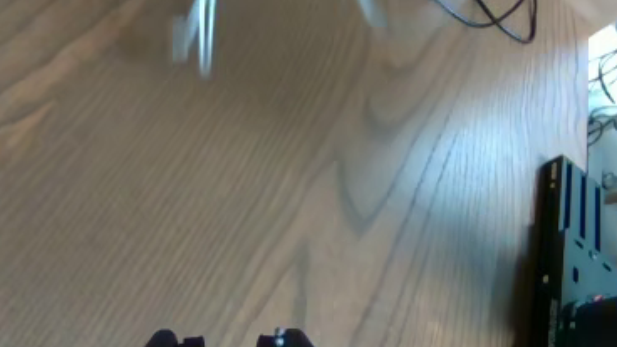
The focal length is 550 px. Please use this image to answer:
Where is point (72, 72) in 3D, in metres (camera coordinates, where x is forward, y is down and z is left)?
(0.323, -0.063, 0.147)

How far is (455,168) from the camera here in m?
0.50

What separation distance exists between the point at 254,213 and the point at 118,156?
9.5 centimetres

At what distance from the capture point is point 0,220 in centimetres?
26.2

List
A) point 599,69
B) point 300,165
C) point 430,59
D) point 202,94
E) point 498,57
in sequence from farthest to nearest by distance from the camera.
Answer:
1. point 599,69
2. point 498,57
3. point 430,59
4. point 300,165
5. point 202,94

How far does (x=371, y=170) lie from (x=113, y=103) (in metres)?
0.21

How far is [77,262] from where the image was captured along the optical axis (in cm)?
27.7

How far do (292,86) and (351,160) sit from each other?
0.241 feet

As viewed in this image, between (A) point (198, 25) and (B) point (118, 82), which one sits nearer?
(B) point (118, 82)

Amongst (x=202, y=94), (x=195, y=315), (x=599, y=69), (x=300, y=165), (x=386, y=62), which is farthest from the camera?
(x=599, y=69)

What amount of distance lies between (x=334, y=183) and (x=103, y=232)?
7.11 inches

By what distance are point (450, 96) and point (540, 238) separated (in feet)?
0.51

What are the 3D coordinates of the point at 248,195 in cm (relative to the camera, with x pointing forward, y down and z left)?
(36.2, 1.4, 4.0)

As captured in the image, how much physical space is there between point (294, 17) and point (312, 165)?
143 millimetres

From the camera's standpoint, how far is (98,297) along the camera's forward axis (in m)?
0.28

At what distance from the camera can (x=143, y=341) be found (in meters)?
0.28

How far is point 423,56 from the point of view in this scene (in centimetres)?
55.7

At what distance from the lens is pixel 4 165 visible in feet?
0.90

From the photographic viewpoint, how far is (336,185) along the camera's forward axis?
41.3 cm

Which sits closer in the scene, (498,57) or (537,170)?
(537,170)

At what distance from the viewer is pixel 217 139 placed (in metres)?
0.37

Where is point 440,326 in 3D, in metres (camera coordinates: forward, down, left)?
(0.411, 0.110, -0.093)

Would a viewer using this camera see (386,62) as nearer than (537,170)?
Yes
